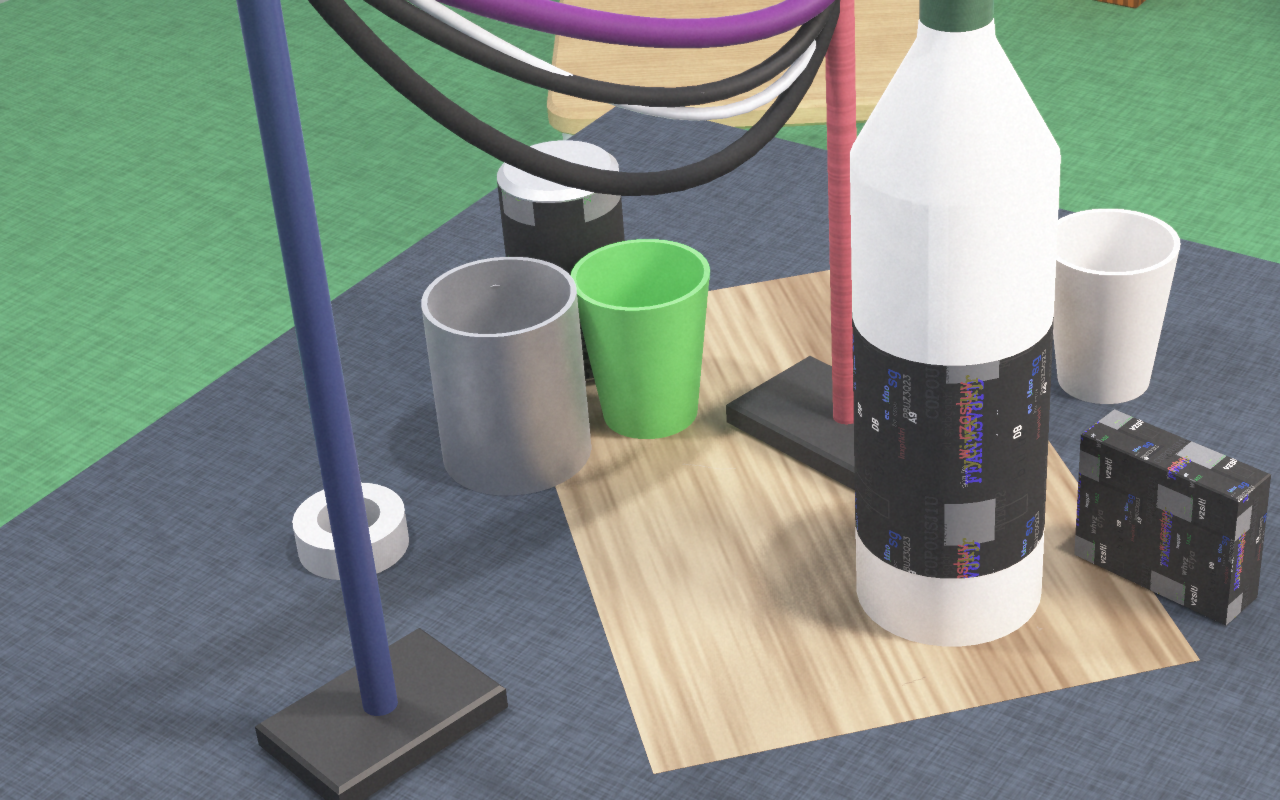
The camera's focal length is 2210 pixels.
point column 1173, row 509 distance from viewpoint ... 1.013 m
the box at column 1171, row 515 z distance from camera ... 1.016 m
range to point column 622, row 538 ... 1.110 m
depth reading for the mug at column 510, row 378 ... 1.107 m
